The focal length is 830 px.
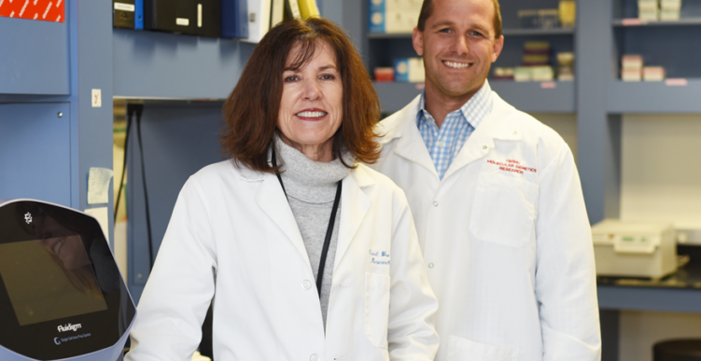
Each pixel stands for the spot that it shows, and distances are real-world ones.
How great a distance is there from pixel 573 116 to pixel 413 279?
11.8ft

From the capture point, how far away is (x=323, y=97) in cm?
143

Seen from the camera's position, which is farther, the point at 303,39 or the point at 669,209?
the point at 669,209

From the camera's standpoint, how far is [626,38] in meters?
4.62

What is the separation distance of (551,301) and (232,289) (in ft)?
2.49

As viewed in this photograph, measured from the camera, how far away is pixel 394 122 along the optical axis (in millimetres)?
2018

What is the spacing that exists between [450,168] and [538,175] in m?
0.20

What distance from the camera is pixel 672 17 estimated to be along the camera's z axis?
168 inches

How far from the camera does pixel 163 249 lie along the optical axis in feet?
4.50

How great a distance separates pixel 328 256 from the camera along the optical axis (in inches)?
56.2

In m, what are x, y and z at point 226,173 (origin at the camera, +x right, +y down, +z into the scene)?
(-0.21, -0.01, 1.44)

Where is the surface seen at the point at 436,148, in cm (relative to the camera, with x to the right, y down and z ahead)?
(20, -7, 196)

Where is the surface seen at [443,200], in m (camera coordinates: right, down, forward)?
(0.21, 0.04, 1.88)

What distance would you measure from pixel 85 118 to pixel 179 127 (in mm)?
843

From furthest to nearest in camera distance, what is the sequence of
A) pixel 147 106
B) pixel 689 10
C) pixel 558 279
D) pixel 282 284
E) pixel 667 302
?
pixel 689 10 → pixel 667 302 → pixel 147 106 → pixel 558 279 → pixel 282 284

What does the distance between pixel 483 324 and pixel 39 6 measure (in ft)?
3.62

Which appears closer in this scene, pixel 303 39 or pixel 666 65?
pixel 303 39

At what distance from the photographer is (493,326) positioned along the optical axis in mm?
1824

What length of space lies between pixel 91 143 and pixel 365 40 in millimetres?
3517

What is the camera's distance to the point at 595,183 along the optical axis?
14.3 feet

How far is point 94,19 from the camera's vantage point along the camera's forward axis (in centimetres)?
162

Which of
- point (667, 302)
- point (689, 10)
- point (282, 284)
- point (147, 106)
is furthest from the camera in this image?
point (689, 10)

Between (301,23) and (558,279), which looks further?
(558,279)
